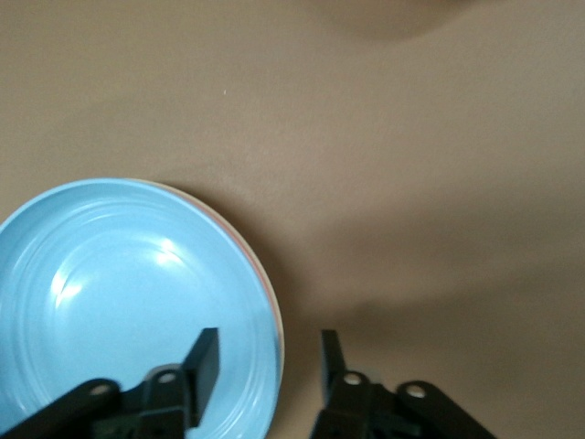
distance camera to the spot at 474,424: 0.094m
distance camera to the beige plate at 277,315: 0.196m
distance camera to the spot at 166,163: 0.235m
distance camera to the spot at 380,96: 0.214m
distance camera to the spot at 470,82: 0.206m
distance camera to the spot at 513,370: 0.211m
